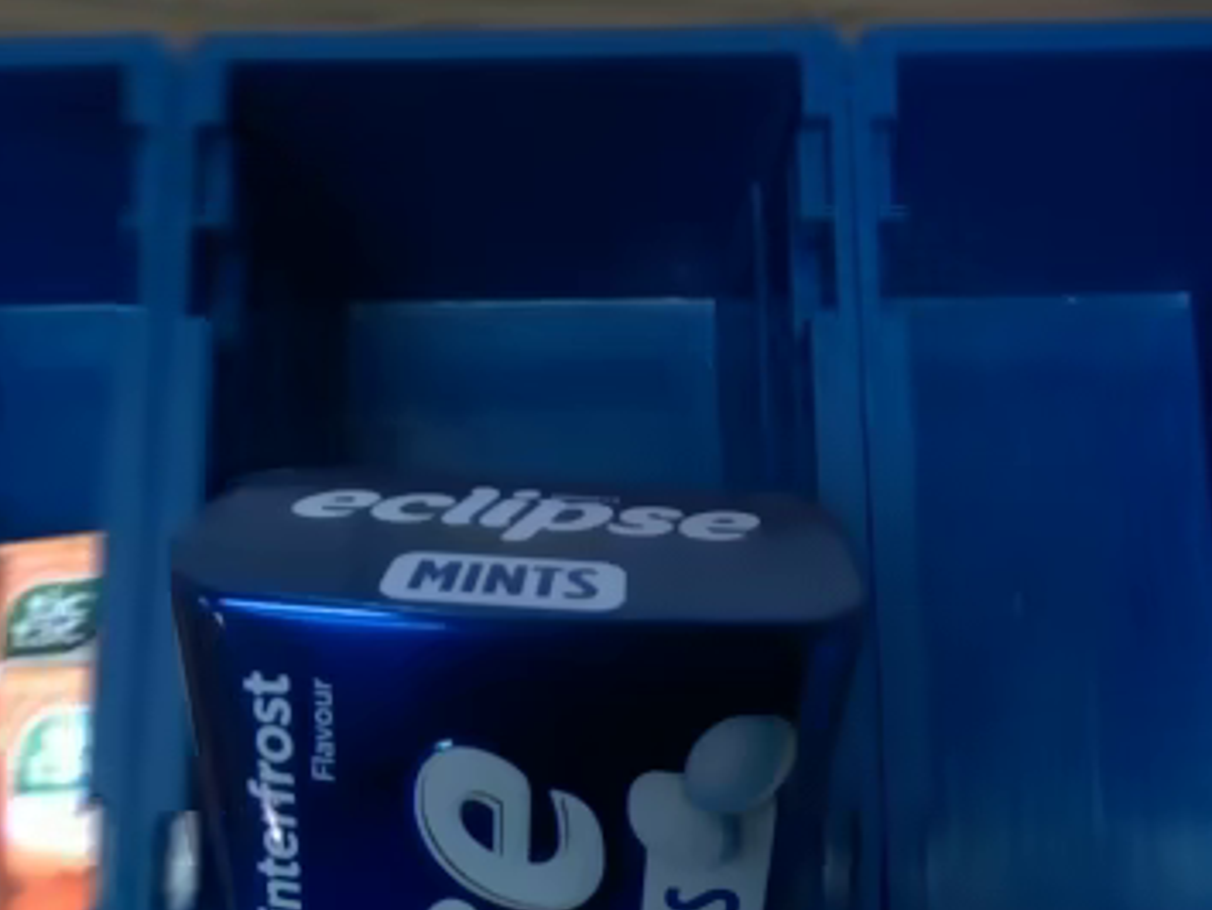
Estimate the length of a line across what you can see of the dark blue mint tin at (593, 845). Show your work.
True span ≈ 3.4 cm
Edges: (224, 845), (809, 845)
Span in the image = 809 - 224 = 585 px
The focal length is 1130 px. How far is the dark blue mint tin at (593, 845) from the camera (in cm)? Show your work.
Distance = focal length · true span / span in the image = 1130 · 3.4 / 585 = 6.6 cm
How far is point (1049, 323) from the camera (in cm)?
24.0
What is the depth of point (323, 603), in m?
0.060
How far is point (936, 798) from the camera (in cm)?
22.6
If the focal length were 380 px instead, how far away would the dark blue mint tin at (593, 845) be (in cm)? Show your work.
Distance = focal length · true span / span in the image = 380 · 3.4 / 585 = 2.2 cm
